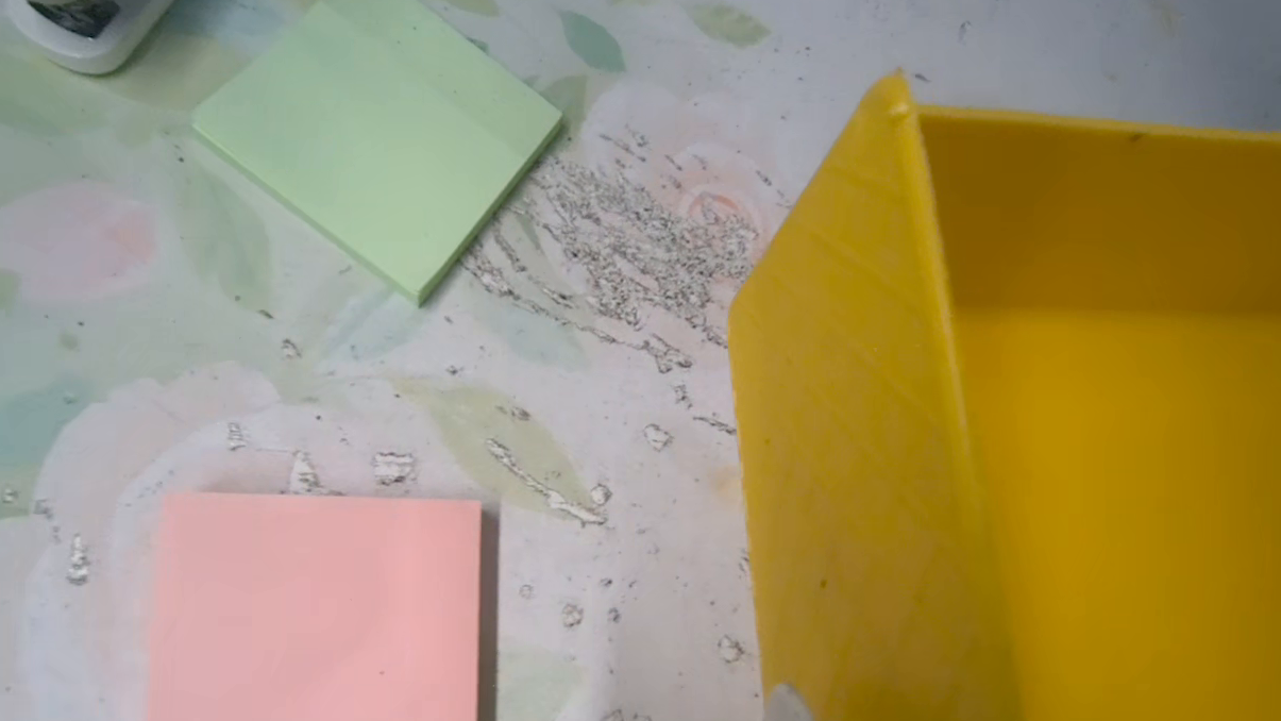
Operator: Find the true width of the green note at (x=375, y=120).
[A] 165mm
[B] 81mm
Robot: B
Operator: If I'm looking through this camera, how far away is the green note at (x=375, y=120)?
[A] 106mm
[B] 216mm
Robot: B
